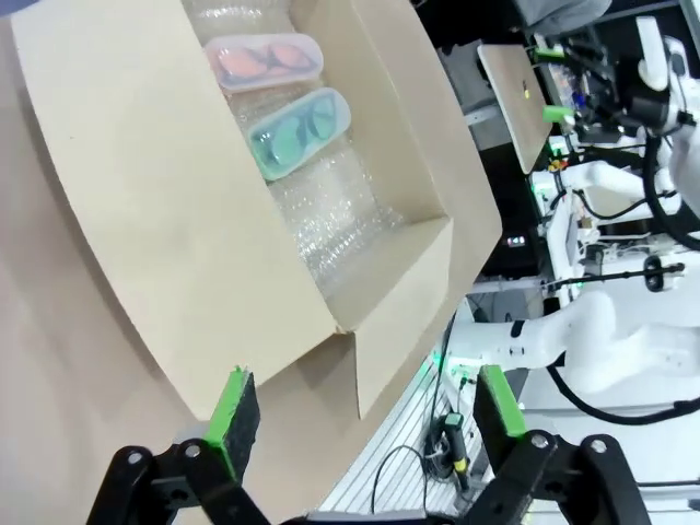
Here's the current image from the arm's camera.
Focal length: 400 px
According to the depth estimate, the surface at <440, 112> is 75 centimeters from the camera.
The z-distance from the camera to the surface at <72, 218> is 26 centimeters.
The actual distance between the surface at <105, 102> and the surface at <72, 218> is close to 10 centimeters.
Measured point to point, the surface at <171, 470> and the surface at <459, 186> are 76 centimeters apart.
